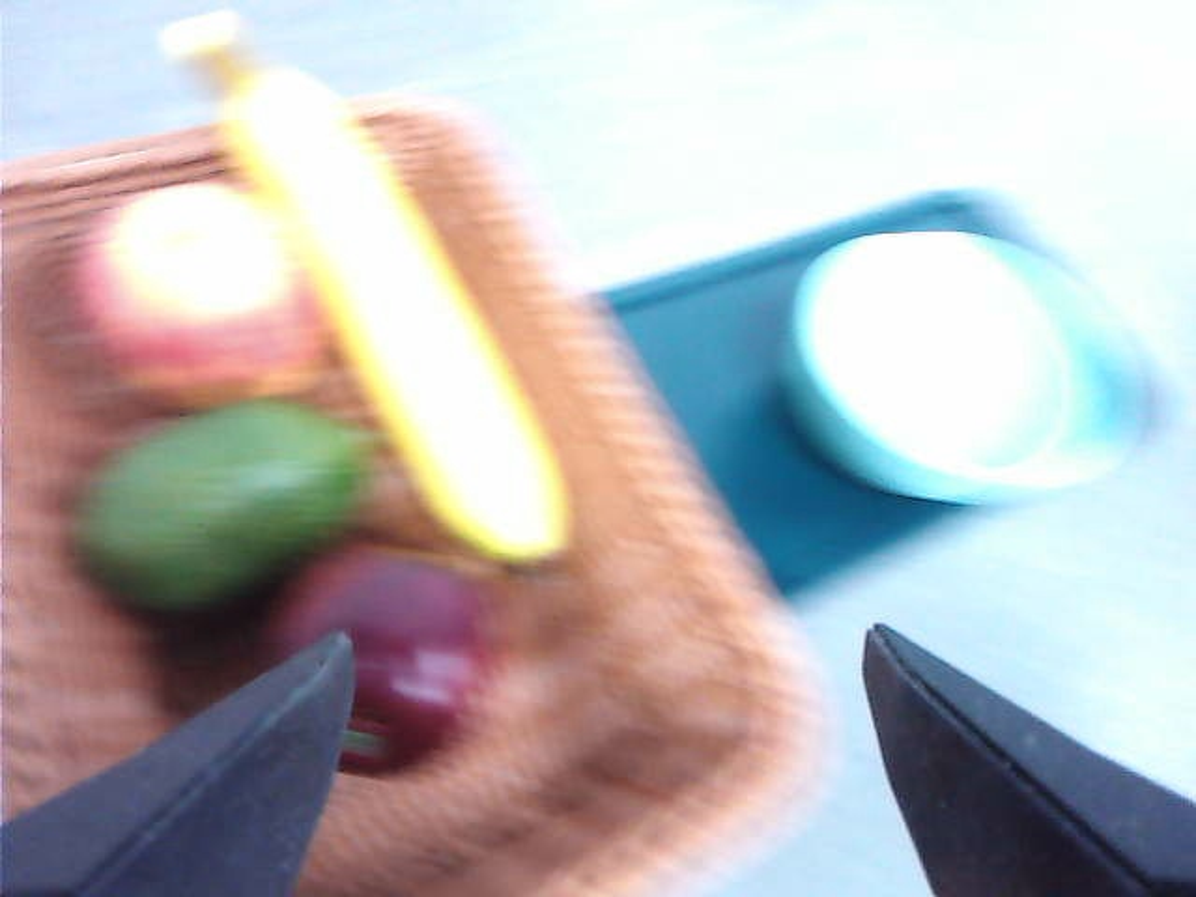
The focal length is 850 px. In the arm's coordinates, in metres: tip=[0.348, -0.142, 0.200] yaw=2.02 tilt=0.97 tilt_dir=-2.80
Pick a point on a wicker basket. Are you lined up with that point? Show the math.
Wicker basket: pixel (636, 711)
Going straight down, the gripper lands at: (538, 844)
Gap right in the image ≈ 0.033 m
Gap up in the image ≈ 0.046 m
Image right, in the arm's axes = (cos(yaw), sin(yaw)) = (cos(2.02), sin(2.02)) = (-0.434, 0.901)
Image up, in the arm's axes = (-sin(yaw), cos(yaw)) = (-0.901, -0.434)
Move = gap right * image right + gap up * image up = 0.033 * (-0.434, 0.901) + 0.046 * (-0.901, -0.434) = (-0.056, 0.010) m
New position = tip + move = (0.348, -0.142) + (-0.056, 0.010) = (0.292, -0.132) m
Length of the move = sqrt((-0.056)^2 + 0.010^2) = 0.057 m
Lined up (within 0.02 m)? 0.057 >= 0.02, so no
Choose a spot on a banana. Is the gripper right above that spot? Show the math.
Banana: pixel (402, 355)
Going straight down, the gripper lands at: (538, 844)
Gap right in the image ≈ -0.055 m
Gap up in the image ≈ 0.148 m
Image right, in the arm's axes = (cos(yaw), sin(yaw)) = (cos(2.02), sin(2.02)) = (-0.434, 0.901)
Image up, in the arm's axes = (-sin(yaw), cos(yaw)) = (-0.901, -0.434)
Move = gap right * image right + gap up * image up = -0.055 * (-0.434, 0.901) + 0.148 * (-0.901, -0.434) = (-0.109, -0.114) m
New position = tip + move = (0.348, -0.142) + (-0.109, -0.114) = (0.239, -0.256) m
Length of the move = sqrt((-0.109)^2 + (-0.114)^2) = 0.158 m
Lined up (within 0.02 m)? 0.158 >= 0.02, so no
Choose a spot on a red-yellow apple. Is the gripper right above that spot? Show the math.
Red-yellow apple: pixel (197, 283)
Going straight down, the gripper lands at: (538, 844)
Gap right in the image ≈ -0.114 m
Gap up in the image ≈ 0.144 m
Image right, in the arm's axes = (cos(yaw), sin(yaw)) = (cos(2.02), sin(2.02)) = (-0.434, 0.901)
Image up, in the arm's axes = (-sin(yaw), cos(yaw)) = (-0.901, -0.434)
Move = gap right * image right + gap up * image up = -0.114 * (-0.434, 0.901) + 0.144 * (-0.901, -0.434) = (-0.080, -0.165) m
New position = tip + move = (0.348, -0.142) + (-0.080, -0.165) = (0.268, -0.307) m
Length of the move = sqrt((-0.080)^2 + (-0.165)^2) = 0.183 m
Lined up (within 0.02 m)? 0.183 >= 0.02, so no
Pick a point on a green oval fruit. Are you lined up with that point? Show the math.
Green oval fruit: pixel (217, 501)
Going straight down, the gripper lands at: (538, 844)
Gap right in the image ≈ -0.098 m
Gap up in the image ≈ 0.080 m
Image right, in the arm's axes = (cos(yaw), sin(yaw)) = (cos(2.02), sin(2.02)) = (-0.434, 0.901)
Image up, in the arm's axes = (-sin(yaw), cos(yaw)) = (-0.901, -0.434)
Move = gap right * image right + gap up * image up = -0.098 * (-0.434, 0.901) + 0.080 * (-0.901, -0.434) = (-0.030, -0.123) m
New position = tip + move = (0.348, -0.142) + (-0.030, -0.123) = (0.318, -0.265) m
Length of the move = sqrt((-0.030)^2 + (-0.123)^2) = 0.127 m
Lined up (within 0.02 m)? 0.127 >= 0.02, so no
